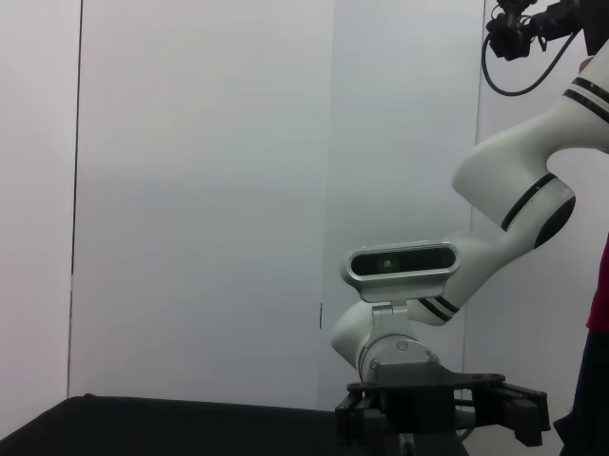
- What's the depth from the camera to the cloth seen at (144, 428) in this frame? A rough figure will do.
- Around 78 cm
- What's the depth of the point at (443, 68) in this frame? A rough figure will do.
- Around 91 cm
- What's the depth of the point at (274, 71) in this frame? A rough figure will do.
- Around 90 cm
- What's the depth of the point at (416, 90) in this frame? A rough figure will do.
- Around 90 cm
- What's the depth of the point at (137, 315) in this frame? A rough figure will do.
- Around 90 cm
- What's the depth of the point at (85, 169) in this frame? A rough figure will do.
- Around 89 cm
